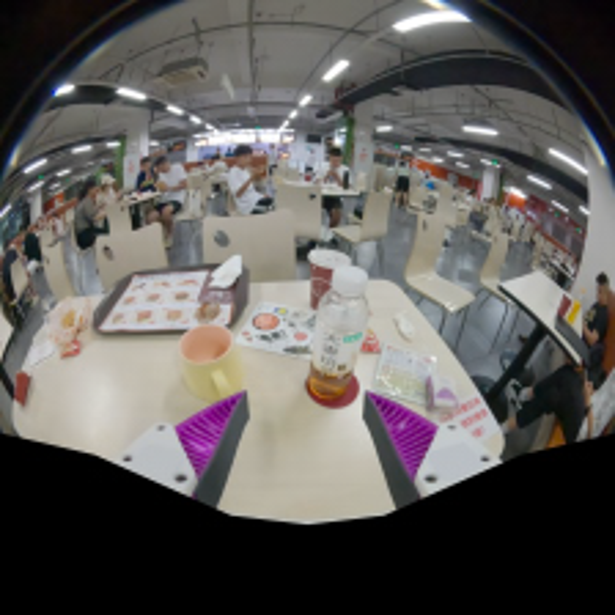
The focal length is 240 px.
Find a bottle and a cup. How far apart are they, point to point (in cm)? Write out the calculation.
Bottle: pixel (341, 317), depth: about 26.9 cm
Cup: pixel (212, 369), depth: about 29.7 cm
Gap in the image plane: about 18.1 cm
Depth gap = 29.7 - 26.9 = 2.8 cm
Distance = sqrt(gap in the image plane^2 + depth gap^2) = sqrt(18.1^2 + 2.8^2) = 18.3 cm
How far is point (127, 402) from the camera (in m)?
0.30
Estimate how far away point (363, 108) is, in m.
5.04
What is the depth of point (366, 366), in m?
0.42
